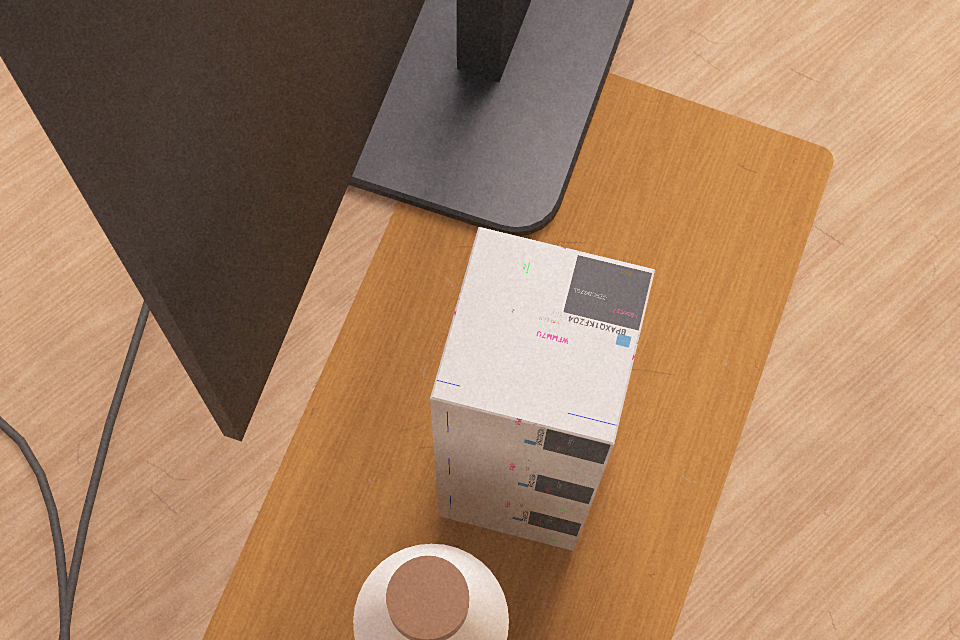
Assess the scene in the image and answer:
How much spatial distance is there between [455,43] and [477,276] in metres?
0.29

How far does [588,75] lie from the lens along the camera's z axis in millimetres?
811

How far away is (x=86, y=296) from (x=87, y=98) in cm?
44.8

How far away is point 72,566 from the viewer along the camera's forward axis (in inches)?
28.47

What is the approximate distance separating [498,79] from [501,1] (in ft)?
0.26

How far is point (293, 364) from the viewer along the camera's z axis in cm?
76.4

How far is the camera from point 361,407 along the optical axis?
2.478ft

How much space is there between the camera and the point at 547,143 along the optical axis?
31.35 inches

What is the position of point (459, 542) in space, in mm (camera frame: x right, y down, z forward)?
(-10, 112, 732)

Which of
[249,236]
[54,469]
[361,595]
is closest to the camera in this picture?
[249,236]

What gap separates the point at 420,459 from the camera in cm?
74.6

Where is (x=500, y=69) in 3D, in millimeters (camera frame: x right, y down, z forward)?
(11, -137, 796)

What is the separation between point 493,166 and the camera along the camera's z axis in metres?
0.79

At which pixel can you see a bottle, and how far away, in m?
(431, 598), 0.525 m

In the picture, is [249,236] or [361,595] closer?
[249,236]

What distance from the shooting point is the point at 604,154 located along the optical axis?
2.643ft

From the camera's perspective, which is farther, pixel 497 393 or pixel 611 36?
pixel 611 36

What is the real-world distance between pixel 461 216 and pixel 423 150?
4.4 cm
